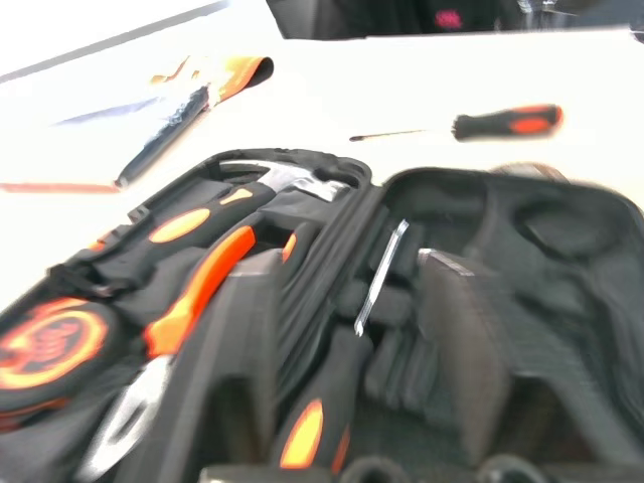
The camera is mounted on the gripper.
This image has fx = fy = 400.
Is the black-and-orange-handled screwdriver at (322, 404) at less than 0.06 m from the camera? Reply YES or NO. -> NO.
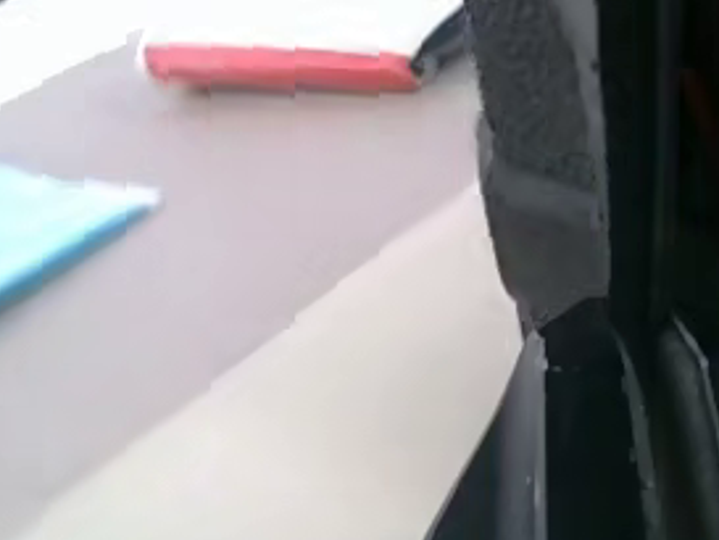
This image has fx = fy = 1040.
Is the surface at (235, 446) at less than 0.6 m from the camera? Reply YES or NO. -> YES.
